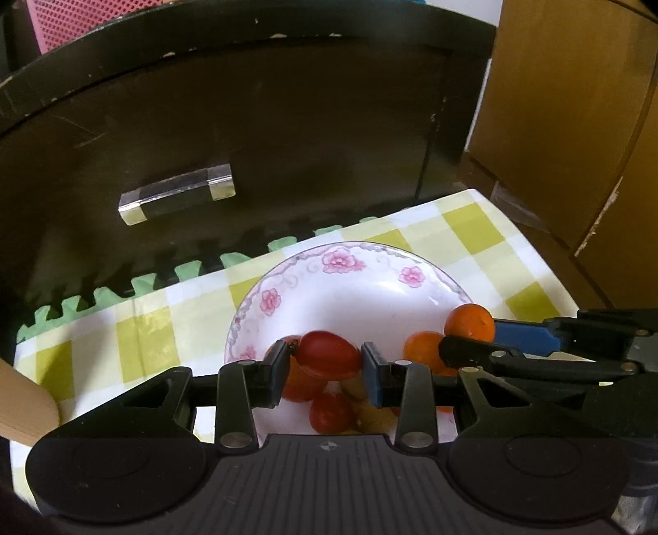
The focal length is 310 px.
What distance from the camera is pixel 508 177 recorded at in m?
0.684

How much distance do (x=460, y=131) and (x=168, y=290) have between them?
31.2 cm

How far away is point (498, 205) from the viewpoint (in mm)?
752

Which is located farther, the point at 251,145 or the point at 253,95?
the point at 251,145

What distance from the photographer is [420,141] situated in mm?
256

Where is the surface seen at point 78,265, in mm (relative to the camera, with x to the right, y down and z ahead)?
(-229, -11, 214)

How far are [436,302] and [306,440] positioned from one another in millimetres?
194

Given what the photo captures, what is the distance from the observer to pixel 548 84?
1.493ft

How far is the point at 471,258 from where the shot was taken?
28.1 centimetres

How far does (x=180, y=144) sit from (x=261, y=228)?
10.9 centimetres

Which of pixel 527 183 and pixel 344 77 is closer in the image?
pixel 344 77

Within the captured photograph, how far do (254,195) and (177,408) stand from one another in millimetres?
201

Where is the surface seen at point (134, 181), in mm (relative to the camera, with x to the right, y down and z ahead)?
(-144, -71, 187)

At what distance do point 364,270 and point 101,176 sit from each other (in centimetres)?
22.0

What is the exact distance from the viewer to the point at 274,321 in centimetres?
22.4

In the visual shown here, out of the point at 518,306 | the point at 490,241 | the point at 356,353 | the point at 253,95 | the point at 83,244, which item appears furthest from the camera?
the point at 490,241

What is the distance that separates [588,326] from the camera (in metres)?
0.116

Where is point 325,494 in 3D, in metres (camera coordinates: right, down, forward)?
(0.000, 0.039, 0.046)

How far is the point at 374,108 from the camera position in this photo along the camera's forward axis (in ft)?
0.709

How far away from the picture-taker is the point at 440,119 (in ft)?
0.784

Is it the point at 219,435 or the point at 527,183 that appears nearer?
the point at 219,435

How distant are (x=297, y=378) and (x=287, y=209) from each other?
5.99 inches

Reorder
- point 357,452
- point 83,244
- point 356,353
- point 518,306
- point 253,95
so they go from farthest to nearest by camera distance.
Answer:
point 518,306, point 83,244, point 253,95, point 356,353, point 357,452
